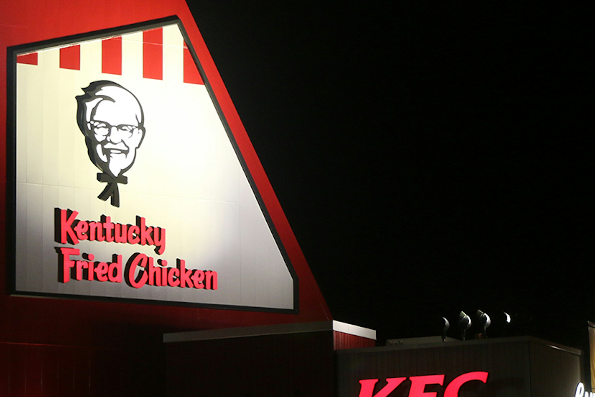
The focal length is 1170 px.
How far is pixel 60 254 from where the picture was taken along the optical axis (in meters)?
35.1

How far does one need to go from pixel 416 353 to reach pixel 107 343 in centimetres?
968

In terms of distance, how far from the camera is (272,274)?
39.4 m

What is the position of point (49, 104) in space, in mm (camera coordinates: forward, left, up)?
(35720, 7618, 2914)

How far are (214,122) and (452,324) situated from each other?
21.5 m

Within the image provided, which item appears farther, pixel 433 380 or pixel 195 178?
pixel 195 178

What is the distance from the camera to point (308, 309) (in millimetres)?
39996

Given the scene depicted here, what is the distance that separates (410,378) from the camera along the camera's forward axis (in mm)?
31736

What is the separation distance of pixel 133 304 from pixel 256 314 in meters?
4.60

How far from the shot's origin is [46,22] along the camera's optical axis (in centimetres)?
3631

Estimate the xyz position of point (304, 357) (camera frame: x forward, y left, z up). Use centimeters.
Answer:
(3325, -19, -449)

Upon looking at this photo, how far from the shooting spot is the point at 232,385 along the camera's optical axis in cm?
3418

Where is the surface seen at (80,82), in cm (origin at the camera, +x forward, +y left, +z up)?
(3643, 679, 364)

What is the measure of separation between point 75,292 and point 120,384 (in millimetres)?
3100

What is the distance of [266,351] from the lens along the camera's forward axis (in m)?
33.9

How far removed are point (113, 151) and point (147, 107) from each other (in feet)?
6.93

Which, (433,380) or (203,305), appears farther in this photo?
(203,305)

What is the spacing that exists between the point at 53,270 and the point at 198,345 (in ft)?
16.2

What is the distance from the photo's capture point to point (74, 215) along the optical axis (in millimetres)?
35602

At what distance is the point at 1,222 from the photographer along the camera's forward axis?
112 ft
